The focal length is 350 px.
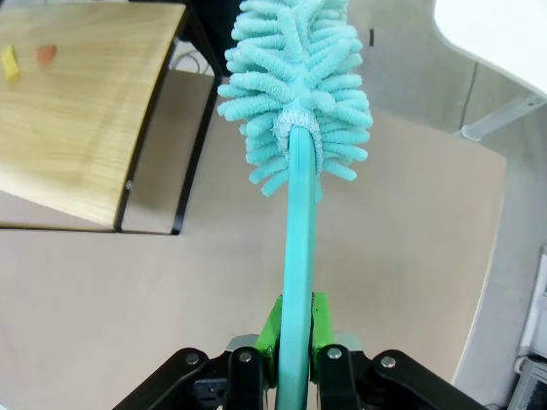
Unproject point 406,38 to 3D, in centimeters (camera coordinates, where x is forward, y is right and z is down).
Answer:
(134.0, 57.3, -72.7)

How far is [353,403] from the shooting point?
8.1 centimetres

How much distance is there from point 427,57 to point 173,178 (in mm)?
1346

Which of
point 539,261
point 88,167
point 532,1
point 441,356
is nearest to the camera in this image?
point 88,167

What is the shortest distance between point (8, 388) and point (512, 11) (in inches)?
42.12

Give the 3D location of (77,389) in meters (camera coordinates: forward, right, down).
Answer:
(0.407, -0.286, 0.266)

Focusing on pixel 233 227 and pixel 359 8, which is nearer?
pixel 233 227

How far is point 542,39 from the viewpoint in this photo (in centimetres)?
43.3

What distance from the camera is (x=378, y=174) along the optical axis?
0.412 metres

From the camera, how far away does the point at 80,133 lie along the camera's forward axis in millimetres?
263

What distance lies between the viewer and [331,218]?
1.345 ft

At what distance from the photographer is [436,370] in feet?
1.287

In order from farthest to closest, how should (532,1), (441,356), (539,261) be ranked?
(539,261)
(532,1)
(441,356)

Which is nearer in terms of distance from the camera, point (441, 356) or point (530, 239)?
point (441, 356)

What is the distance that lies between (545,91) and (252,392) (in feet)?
1.975

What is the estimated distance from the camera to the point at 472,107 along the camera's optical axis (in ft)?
4.313

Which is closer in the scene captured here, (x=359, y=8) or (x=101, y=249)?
(x=101, y=249)

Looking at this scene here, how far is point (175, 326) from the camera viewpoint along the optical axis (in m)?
0.408

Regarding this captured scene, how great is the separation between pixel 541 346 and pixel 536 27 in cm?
131.4

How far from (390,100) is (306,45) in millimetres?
1308

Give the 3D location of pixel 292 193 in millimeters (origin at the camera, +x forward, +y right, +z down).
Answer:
(131, 7, -4)

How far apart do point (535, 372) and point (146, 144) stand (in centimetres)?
158.7

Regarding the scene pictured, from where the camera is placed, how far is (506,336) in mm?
1191
